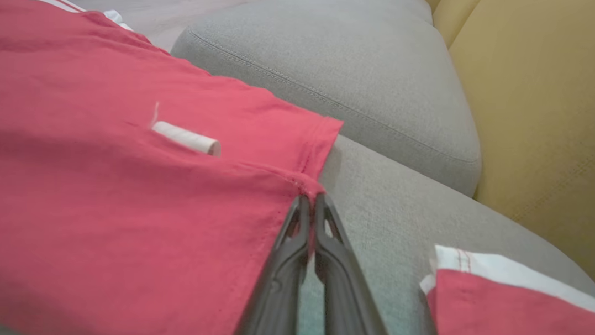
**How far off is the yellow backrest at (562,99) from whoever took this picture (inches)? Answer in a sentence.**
From where the picture was taken, the yellow backrest at (562,99) is about 14.2 inches away.

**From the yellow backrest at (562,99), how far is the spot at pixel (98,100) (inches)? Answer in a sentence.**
As the crow flies, the yellow backrest at (562,99) to the spot at pixel (98,100) is 21.1 inches.

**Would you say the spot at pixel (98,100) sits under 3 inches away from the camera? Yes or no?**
No.

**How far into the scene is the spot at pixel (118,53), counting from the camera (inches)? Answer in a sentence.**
The camera is separated from the spot at pixel (118,53) by 9.4 inches.

